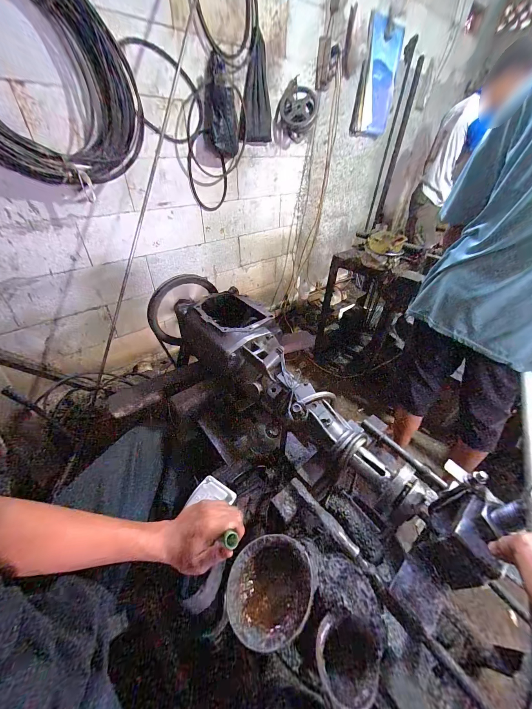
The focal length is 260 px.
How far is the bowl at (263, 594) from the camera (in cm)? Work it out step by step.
Endpoints: (269, 534), (269, 654)
Physical size ≈ 17.1 cm
Size in pixels = 654 − 534 = 120 px
Depth = focal length × physical size ÷ size in pixels = 260 × 17.1 ÷ 120 = 37.0 cm
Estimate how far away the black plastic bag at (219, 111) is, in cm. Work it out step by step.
Endpoints: (221, 56), (220, 156)
Physical size ≈ 45.8 cm
Size in pixels = √((221 − 220)² + (156 − 56)²) = 100 px
Depth = focal length × physical size ÷ size in pixels = 260 × 45.8 ÷ 100 = 119.1 cm
